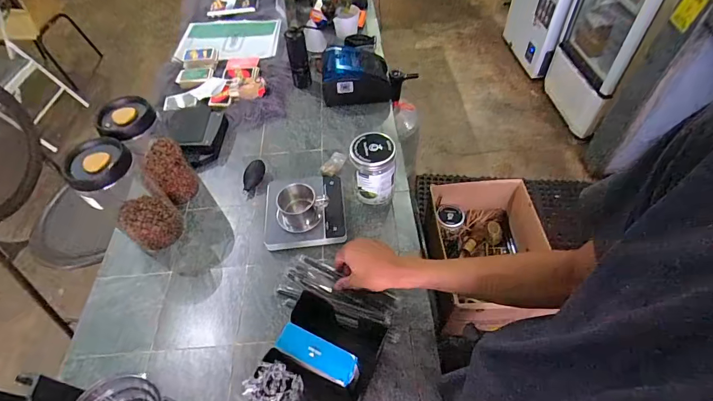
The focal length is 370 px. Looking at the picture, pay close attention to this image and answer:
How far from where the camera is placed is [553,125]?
234.6 cm

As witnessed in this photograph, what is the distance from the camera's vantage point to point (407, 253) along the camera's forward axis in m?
0.722

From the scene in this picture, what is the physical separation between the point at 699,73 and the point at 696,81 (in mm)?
38

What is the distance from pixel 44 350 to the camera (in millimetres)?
1977

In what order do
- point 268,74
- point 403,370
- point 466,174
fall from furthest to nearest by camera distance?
point 466,174
point 268,74
point 403,370

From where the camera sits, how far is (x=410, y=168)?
2.071m

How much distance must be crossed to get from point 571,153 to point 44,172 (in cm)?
247.2

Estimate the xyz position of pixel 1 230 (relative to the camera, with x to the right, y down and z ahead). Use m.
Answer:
(-1.018, 0.086, 1.063)

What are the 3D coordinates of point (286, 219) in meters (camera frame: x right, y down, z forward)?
(-0.137, 0.037, 0.728)

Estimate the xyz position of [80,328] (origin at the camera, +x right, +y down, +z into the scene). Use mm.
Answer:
(-499, 231, 672)

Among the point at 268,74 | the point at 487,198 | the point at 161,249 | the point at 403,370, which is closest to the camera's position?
the point at 403,370

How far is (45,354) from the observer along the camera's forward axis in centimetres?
198.3

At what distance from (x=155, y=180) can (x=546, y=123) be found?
91.61 inches

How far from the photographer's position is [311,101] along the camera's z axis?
101.6cm

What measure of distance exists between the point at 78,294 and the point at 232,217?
142.3 cm

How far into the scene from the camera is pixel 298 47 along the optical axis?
0.984 meters

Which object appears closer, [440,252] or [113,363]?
[113,363]

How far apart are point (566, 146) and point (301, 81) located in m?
1.828

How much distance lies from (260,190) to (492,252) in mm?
857

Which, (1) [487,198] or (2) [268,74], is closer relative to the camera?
(2) [268,74]

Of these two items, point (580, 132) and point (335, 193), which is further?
point (580, 132)

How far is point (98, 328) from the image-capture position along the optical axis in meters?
0.675

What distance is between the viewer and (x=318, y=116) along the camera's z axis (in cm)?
98.7
